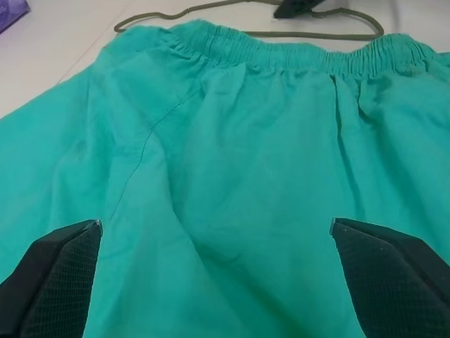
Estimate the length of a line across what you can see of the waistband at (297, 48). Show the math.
Actual size ≈ 18.7 cm
Endpoints: (179, 41), (430, 58)
Size in the image = √((430 - 179)² + (58 - 41)²) = 252 px
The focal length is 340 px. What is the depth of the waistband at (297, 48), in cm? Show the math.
Distance = focal length · actual size / size in the image = 340 · 18.7 / 252 = 25.2 cm
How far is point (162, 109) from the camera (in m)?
0.252
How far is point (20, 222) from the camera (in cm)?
21.2
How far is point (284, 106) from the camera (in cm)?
23.2
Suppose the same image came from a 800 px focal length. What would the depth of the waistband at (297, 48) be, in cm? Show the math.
Distance = focal length · actual size / size in the image = 800 · 18.7 / 252 = 59.4 cm
